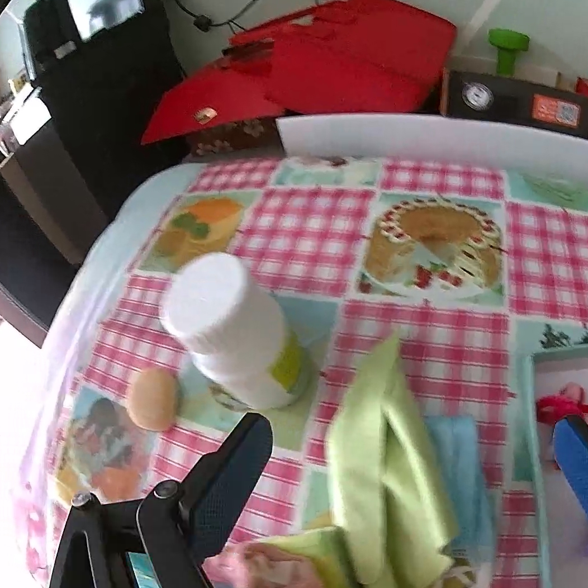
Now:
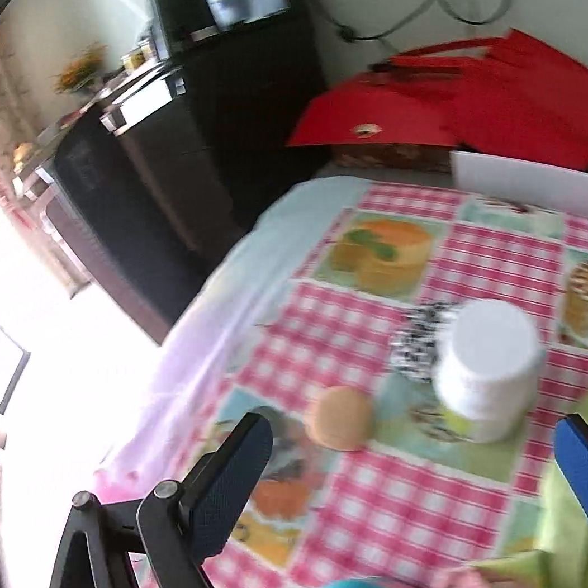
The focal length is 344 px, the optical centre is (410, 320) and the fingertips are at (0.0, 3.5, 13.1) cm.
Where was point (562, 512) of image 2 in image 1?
[346, 480]
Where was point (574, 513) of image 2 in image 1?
[360, 482]
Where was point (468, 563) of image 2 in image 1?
[259, 539]
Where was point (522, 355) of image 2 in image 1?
[225, 305]
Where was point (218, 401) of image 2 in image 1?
[72, 401]
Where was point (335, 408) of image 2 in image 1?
[145, 390]
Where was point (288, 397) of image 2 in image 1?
[117, 386]
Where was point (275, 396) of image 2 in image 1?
[108, 387]
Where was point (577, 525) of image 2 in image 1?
[367, 496]
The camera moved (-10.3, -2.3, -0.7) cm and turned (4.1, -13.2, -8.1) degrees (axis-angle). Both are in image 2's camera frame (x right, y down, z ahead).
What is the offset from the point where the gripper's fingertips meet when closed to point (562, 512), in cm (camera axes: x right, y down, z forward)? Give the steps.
Match in image 1: (346, 480)
Lens distortion: too large to triangulate
Depth ≈ 17.4 cm
Right of the camera ≈ 9.5 cm
Down from the camera ≈ 11.9 cm
From the fingertips = (right, down, depth) − fingertips = (9.5, 11.9, 17.4) − (0.0, 3.5, 13.1) = (9.5, 8.4, 4.3) cm
Would closing now pinch that exact spot? no
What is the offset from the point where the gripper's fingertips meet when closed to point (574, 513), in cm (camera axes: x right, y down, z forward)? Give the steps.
Match in image 1: (360, 482)
Lens distortion: too large to triangulate
Depth ≈ 17.1 cm
Right of the camera ≈ 10.2 cm
Down from the camera ≈ 12.0 cm
From the fingertips = (right, down, depth) − fingertips = (10.2, 12.0, 17.1) − (0.0, 3.5, 13.1) = (10.2, 8.5, 4.0) cm
Would closing now pinch that exact spot? no
